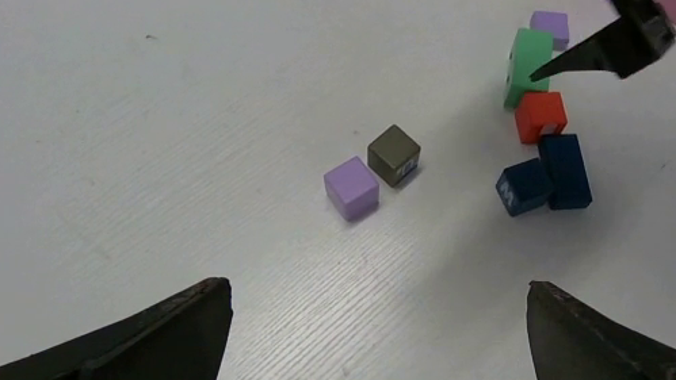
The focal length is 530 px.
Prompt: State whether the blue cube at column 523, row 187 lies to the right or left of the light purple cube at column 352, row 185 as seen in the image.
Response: right

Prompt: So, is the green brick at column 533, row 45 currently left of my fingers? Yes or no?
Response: no

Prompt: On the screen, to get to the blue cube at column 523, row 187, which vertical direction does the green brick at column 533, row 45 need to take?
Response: down

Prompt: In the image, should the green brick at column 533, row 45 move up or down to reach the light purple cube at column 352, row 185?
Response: down

